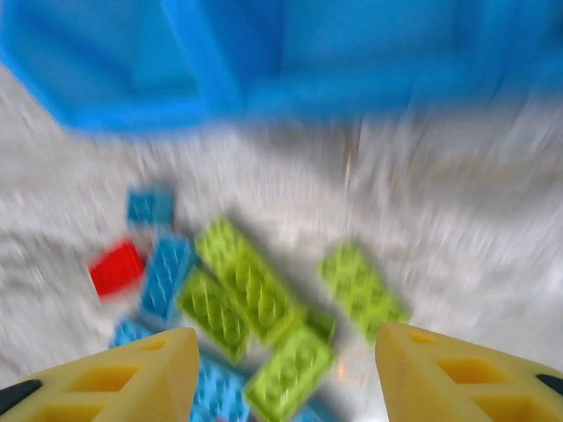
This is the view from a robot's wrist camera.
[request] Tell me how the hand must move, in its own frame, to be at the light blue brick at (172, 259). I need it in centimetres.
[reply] 8.5 cm left, 7.5 cm down and 15.5 cm forward
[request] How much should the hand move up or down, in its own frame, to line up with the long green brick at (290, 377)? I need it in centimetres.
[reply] 11.7 cm down
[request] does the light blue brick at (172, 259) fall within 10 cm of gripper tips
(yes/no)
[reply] No
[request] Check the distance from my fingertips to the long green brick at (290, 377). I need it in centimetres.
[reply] ~14.4 cm
